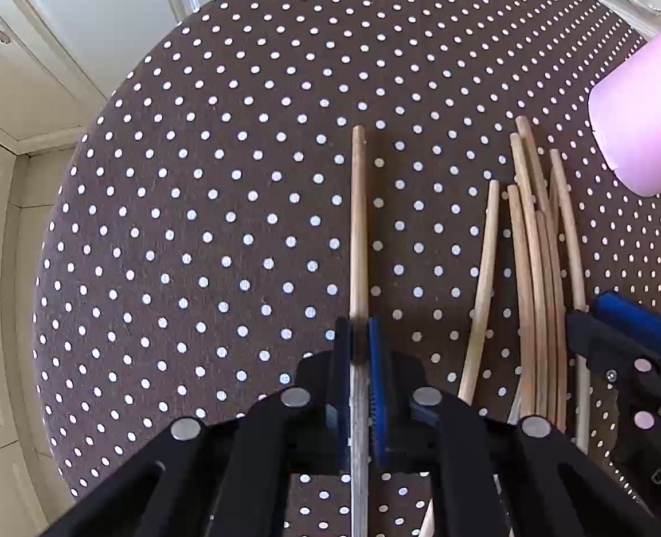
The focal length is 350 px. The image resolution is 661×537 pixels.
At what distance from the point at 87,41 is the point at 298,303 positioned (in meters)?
0.617

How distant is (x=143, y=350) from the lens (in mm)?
124

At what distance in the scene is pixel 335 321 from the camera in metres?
0.130

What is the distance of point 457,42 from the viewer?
14.5 cm

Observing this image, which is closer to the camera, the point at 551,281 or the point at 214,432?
the point at 214,432

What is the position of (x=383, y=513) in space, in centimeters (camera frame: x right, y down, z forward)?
(2.0, 10.6, 12.4)

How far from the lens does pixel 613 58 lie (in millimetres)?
155

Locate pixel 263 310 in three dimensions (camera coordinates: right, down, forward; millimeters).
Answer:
(-25, 16, 128)

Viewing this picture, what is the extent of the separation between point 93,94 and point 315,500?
2.627 feet

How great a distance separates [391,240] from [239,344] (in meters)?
0.070

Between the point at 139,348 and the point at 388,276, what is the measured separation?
0.338ft

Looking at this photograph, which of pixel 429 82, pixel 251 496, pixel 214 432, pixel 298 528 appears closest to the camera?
pixel 251 496

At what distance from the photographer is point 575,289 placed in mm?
129

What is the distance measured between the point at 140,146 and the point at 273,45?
0.076m

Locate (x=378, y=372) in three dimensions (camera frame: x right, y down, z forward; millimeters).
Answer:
(13, 29, 94)

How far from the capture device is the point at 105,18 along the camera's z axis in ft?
1.165

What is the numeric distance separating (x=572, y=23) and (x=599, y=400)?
0.242 meters

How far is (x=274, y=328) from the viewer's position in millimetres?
128

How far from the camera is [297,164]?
0.439ft

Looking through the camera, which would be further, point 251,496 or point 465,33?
point 465,33

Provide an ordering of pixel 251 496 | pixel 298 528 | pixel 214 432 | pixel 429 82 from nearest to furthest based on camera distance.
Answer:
pixel 251 496 → pixel 214 432 → pixel 298 528 → pixel 429 82

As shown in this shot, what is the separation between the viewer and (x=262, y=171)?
0.133m
